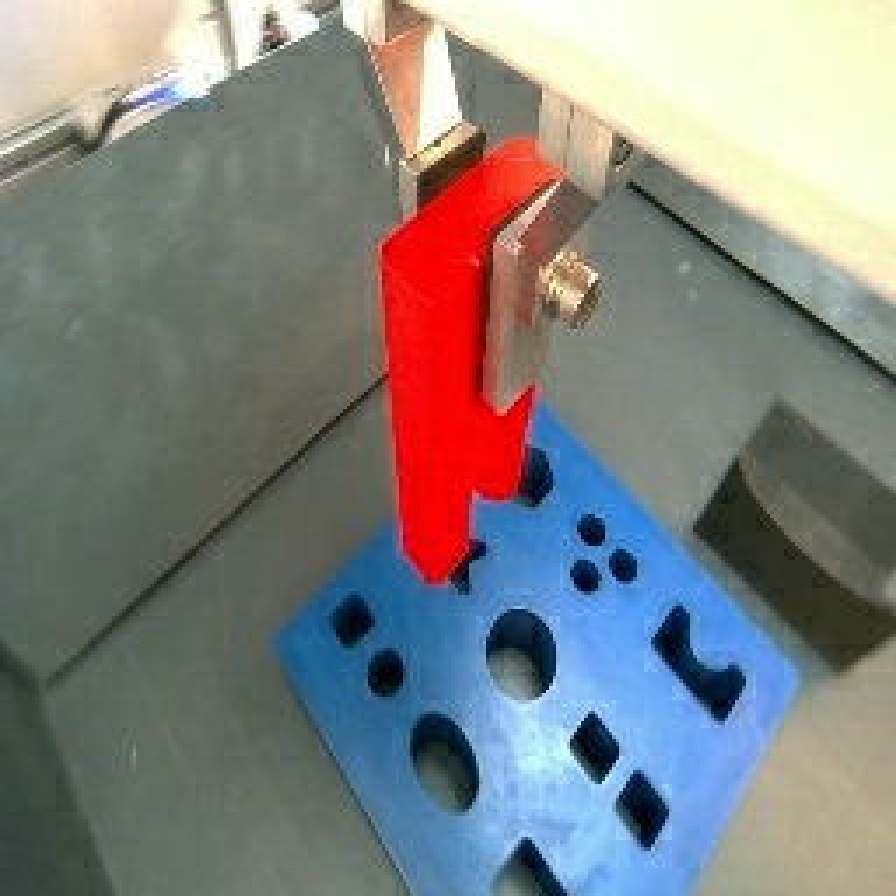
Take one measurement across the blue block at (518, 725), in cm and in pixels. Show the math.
Actual size ≈ 23.3 cm
Endpoints: (386, 848), (695, 564)
Size in the image = √((695 - 386)² + (848 - 564)²) = 420 px
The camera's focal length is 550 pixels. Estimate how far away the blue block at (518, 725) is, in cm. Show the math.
Distance from the camera = focal length · actual size / size in the image = 550 · 23.3 / 420 = 30.5 cm
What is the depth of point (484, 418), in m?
0.158
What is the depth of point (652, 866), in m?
0.286
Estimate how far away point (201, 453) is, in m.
0.410
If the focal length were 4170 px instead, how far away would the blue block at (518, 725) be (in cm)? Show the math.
Distance from the camera = focal length · actual size / size in the image = 4170 · 23.3 / 420 = 231.3 cm
